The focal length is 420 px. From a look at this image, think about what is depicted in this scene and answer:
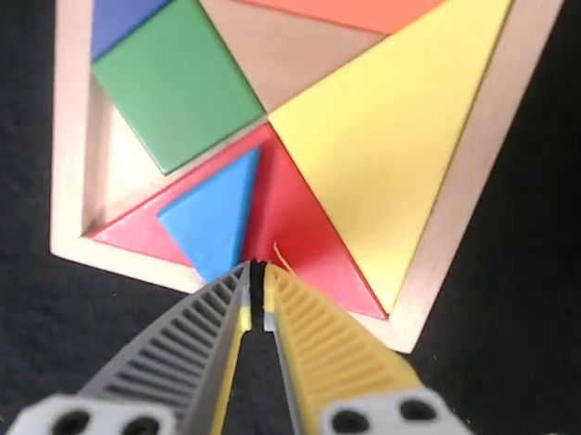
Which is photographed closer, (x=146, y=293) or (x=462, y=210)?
(x=462, y=210)

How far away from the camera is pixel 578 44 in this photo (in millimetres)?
110

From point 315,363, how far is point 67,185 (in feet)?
0.307

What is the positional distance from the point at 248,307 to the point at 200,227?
0.027m

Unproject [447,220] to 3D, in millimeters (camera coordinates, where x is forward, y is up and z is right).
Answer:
(119, -1, 43)

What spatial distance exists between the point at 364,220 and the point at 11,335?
0.143m

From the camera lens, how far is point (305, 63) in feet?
0.376

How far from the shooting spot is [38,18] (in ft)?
0.408

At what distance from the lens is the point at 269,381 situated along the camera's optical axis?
0.152m

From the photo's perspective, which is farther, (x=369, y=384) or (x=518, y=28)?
(x=518, y=28)

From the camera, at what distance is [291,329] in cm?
10.0

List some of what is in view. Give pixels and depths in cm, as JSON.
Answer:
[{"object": "wooden tray", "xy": [465, 173], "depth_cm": 11.5}]

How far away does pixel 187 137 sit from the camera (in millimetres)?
120

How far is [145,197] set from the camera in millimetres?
133

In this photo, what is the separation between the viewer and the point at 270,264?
128 mm

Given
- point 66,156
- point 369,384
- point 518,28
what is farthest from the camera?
point 66,156

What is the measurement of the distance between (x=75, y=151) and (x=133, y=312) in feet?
0.195

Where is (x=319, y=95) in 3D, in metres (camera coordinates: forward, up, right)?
(0.114, 0.033, 0.008)
